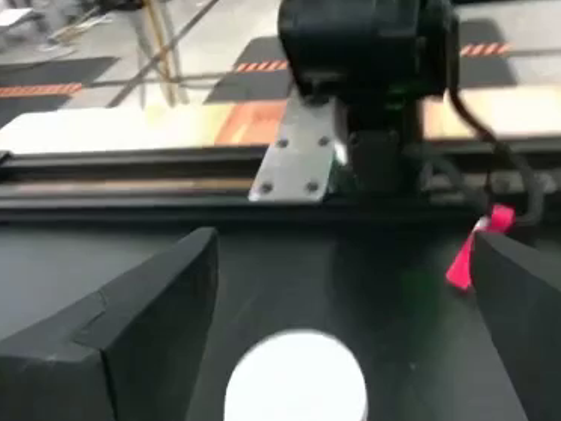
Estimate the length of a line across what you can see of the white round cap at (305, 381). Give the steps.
Physical size ~ 4.3 cm
Endpoints: (229, 381), (364, 381)
Apparent size = 364 - 229 = 135 px
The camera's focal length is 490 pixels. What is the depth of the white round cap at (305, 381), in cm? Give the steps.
Depth = focal length * physical size / apparent size = 490 * 4.3 / 135 = 15.6 cm
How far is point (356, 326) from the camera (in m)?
0.247
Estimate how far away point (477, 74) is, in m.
2.316
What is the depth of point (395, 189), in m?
0.293
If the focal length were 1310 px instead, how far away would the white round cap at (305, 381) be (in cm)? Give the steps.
Depth = focal length * physical size / apparent size = 1310 * 4.3 / 135 = 41.7 cm
